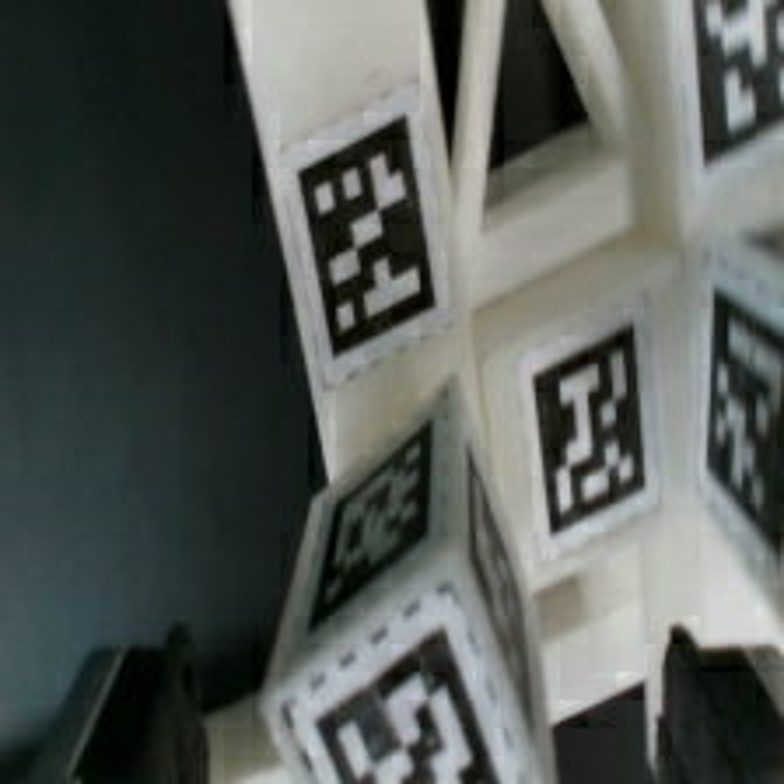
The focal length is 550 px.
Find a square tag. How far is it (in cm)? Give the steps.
Pixel: (362, 190)
Endpoints: (298, 247), (440, 225)
Apparent size = sqrt((440 - 298)**2 + (247 - 225)**2) = 144 px
Actual size ~ 2.6 cm
Distance from the camera = focal length * actual size / apparent size = 550 * 2.6 / 144 = 9.9 cm
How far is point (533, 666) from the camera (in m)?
0.090
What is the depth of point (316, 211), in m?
0.098
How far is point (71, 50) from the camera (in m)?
0.178
